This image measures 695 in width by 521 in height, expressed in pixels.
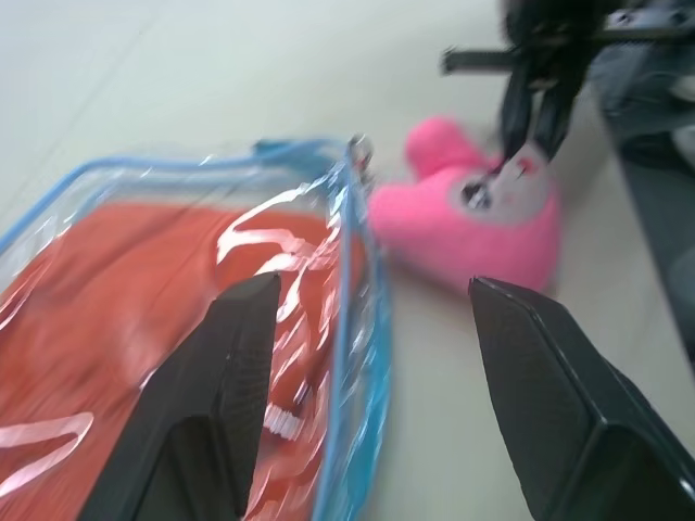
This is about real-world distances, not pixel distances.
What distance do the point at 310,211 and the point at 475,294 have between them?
0.486 ft

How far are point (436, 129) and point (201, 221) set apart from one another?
0.448 ft

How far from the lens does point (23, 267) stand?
0.824ft

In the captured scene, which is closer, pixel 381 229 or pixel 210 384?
pixel 210 384

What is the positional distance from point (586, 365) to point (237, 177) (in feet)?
0.81

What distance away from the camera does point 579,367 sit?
0.06m

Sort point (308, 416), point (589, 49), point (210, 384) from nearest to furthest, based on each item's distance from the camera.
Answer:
point (210, 384)
point (308, 416)
point (589, 49)

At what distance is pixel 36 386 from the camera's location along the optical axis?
7.47 inches

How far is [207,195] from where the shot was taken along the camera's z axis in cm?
26.9

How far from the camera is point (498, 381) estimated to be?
86mm

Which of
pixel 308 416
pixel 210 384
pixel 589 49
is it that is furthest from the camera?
pixel 589 49

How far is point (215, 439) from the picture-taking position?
60 millimetres

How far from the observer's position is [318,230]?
20.7cm

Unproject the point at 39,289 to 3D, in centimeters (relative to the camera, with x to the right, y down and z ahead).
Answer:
(-16.1, 1.4, 22.1)

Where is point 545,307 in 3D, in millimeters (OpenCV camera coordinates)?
(35, 8, 75)

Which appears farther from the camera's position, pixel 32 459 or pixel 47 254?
pixel 47 254

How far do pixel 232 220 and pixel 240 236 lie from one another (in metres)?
0.01

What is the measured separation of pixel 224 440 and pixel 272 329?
0.03m

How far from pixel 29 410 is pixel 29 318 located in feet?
0.17

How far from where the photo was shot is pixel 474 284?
98 mm

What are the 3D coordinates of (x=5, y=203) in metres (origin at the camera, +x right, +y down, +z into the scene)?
(-0.250, -0.043, 0.309)

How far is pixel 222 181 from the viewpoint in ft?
0.90

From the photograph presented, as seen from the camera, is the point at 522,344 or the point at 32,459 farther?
the point at 32,459
